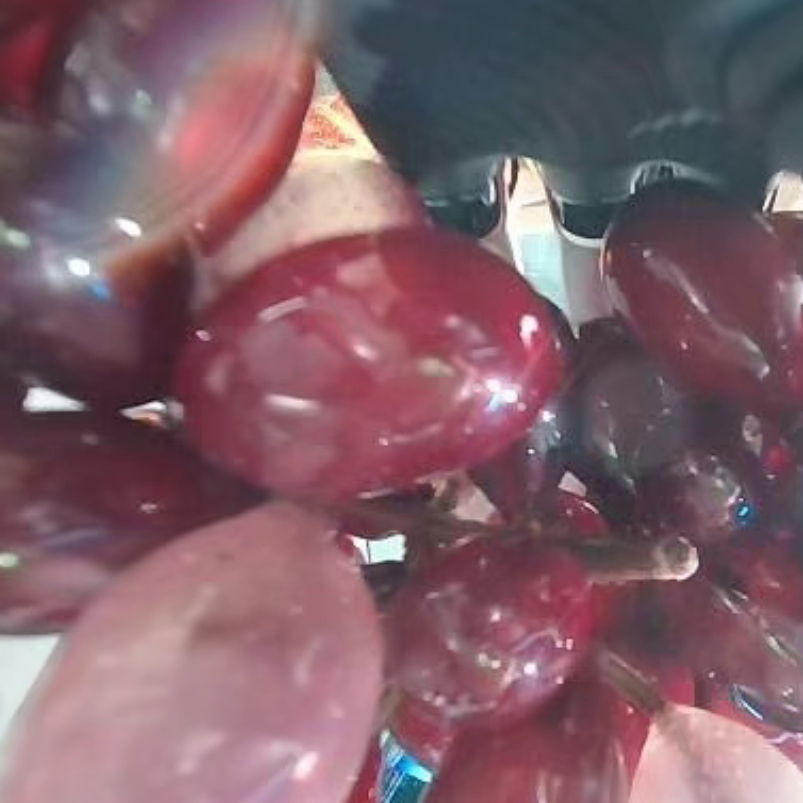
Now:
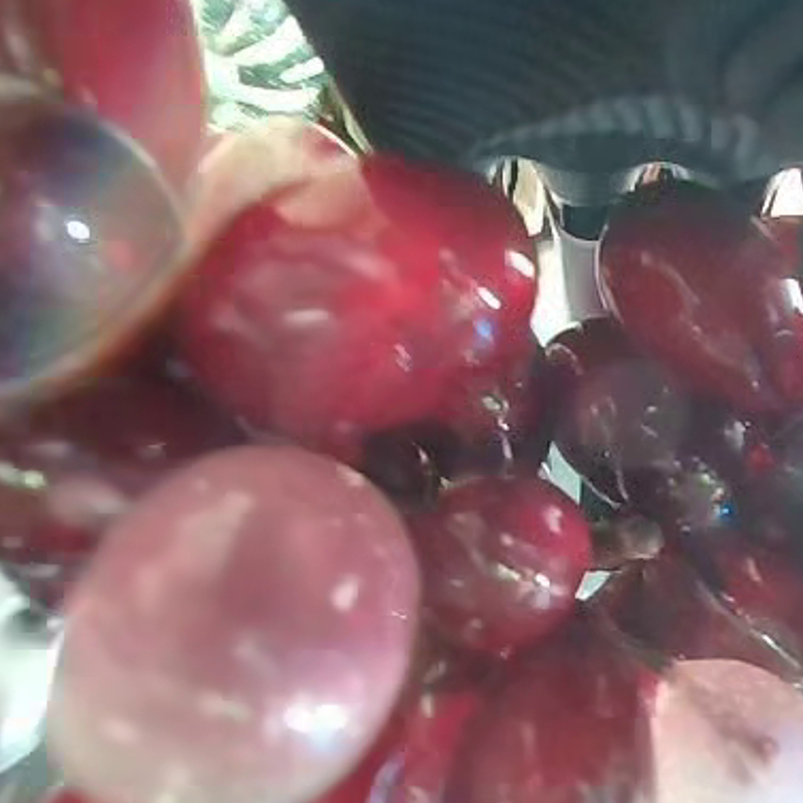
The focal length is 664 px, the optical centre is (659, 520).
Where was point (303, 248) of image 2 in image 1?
moved
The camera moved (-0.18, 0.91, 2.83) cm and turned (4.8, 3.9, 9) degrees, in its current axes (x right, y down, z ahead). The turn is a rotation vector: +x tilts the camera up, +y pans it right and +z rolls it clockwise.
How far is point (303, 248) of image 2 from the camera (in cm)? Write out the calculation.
Same point in image 1: it moved, so can't triangulate
Depth by eye ≈ 6.2 cm
